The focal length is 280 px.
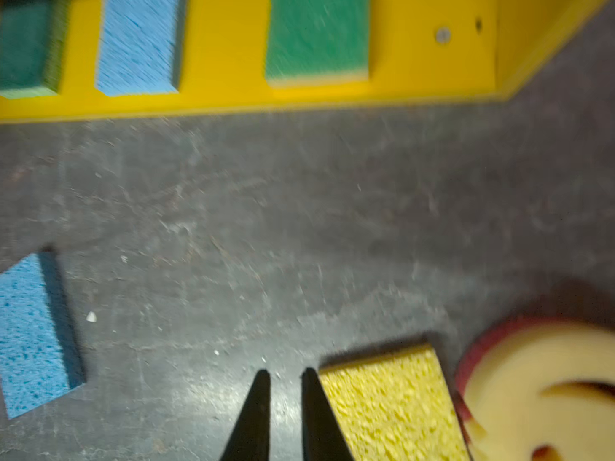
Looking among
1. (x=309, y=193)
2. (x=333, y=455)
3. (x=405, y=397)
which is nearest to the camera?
(x=333, y=455)

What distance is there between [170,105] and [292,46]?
111 mm

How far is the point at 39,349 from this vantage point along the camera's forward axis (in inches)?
9.04

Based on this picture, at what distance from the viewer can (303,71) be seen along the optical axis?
18.4 cm

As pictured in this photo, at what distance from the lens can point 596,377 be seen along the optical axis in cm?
14.3

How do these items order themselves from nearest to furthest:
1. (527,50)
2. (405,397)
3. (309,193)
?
(527,50) → (405,397) → (309,193)

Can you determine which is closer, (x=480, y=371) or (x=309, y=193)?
(x=480, y=371)

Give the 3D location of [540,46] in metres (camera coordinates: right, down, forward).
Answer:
(0.108, -0.081, 0.143)

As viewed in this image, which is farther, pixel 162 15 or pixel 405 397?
pixel 162 15

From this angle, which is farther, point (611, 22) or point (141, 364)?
point (141, 364)

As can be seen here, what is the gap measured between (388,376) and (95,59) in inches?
13.37

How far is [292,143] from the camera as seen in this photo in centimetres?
21.5

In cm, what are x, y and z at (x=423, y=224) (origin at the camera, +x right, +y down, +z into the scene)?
(7.5, -0.4, 19.6)

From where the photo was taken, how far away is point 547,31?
0.134 m

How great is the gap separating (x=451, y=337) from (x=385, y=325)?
3.9 centimetres

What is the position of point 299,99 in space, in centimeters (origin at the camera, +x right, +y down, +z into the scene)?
(-0.7, -9.0, 20.6)

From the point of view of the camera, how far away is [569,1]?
0.119m

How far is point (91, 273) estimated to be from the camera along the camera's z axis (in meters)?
0.242

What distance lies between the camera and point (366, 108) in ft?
0.676

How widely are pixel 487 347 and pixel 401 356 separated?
46 mm

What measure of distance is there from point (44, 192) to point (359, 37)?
31.3cm

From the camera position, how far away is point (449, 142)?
0.195 metres

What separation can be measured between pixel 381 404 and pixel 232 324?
113 millimetres
